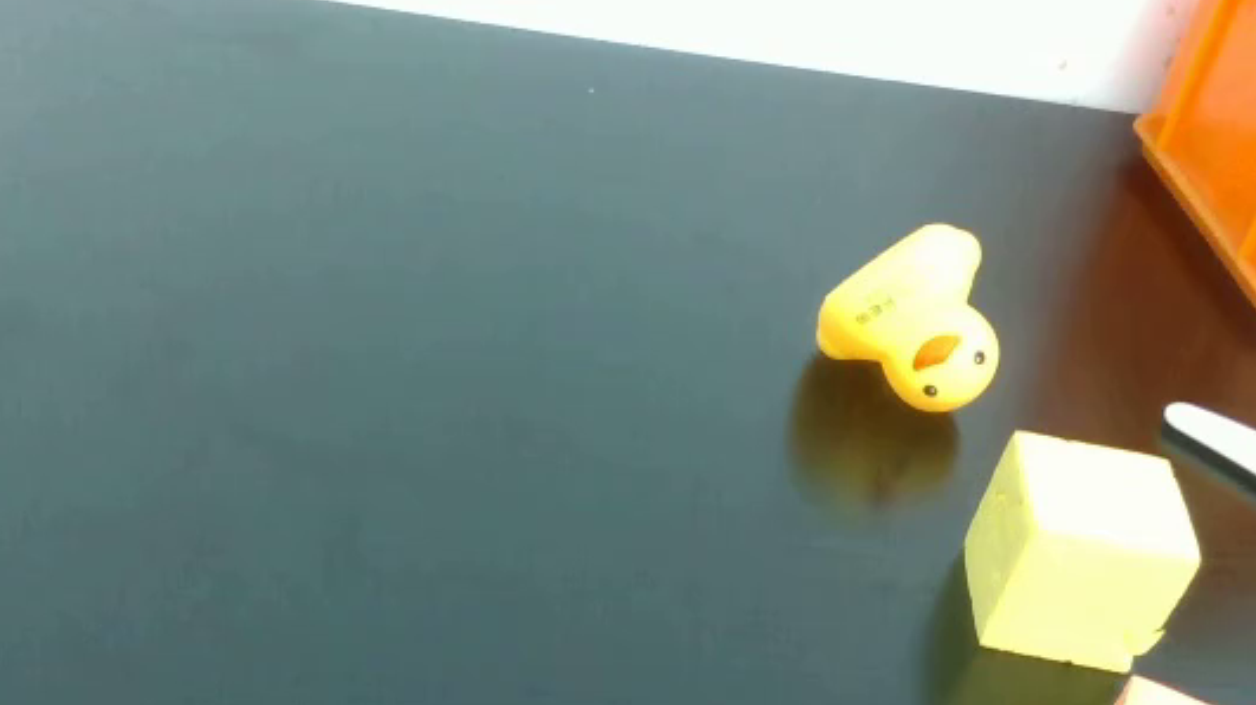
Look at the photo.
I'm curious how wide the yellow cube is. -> I'd estimate 5.3 centimeters.
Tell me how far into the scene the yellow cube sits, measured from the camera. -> Depth: 31.4 centimeters.
